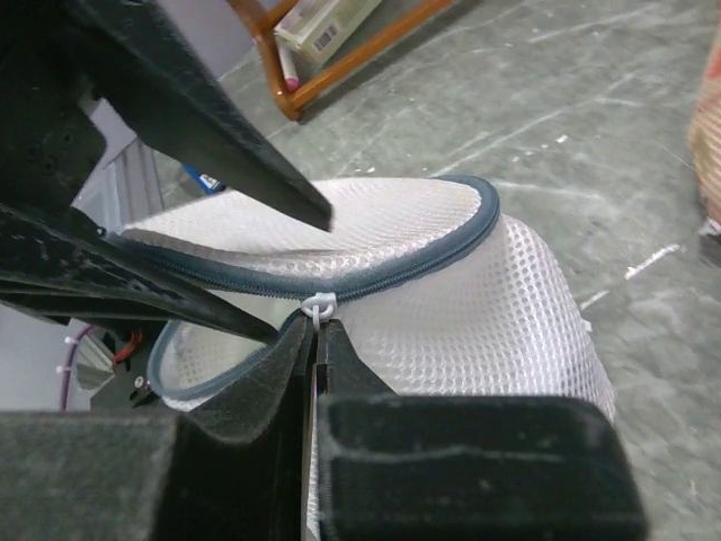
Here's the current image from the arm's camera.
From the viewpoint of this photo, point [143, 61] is 108mm away.
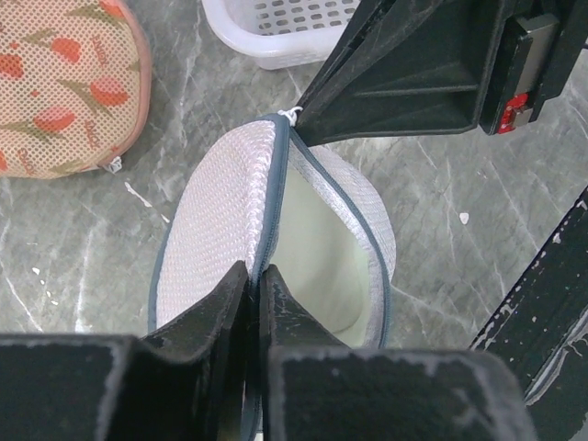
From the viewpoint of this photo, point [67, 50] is 293mm away.
